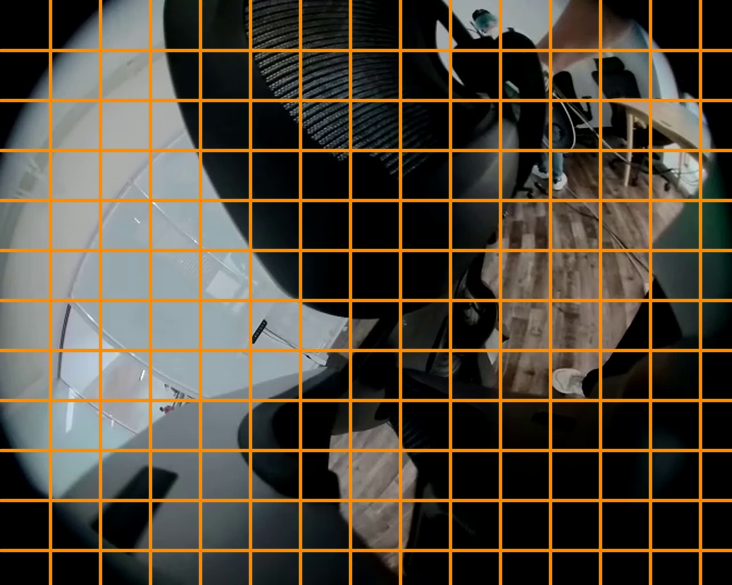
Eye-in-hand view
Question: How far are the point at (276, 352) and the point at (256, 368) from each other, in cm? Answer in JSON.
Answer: {"result_cm": 23}

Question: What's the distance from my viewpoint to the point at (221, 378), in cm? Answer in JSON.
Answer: {"result_cm": 109}

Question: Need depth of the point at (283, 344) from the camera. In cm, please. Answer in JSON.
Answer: {"result_cm": 135}

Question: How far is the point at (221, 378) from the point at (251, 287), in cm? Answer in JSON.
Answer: {"result_cm": 82}

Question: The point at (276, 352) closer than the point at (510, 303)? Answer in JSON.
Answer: {"result": false}

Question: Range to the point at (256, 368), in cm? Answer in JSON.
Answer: {"result_cm": 125}

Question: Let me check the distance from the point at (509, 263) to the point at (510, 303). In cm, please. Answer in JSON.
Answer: {"result_cm": 34}

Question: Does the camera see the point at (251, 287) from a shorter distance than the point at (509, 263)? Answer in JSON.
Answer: {"result": false}

